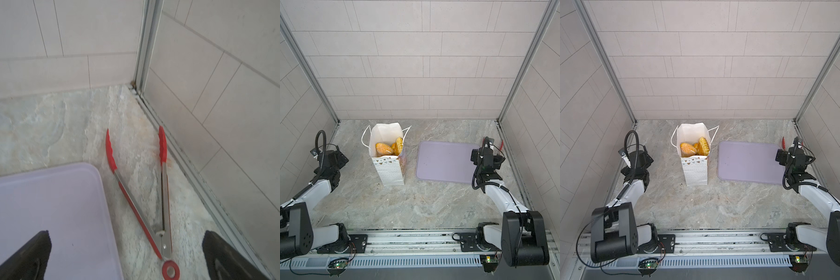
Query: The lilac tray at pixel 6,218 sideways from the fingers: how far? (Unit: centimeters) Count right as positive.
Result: -16.9
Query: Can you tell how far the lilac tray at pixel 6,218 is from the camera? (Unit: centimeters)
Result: 22.7
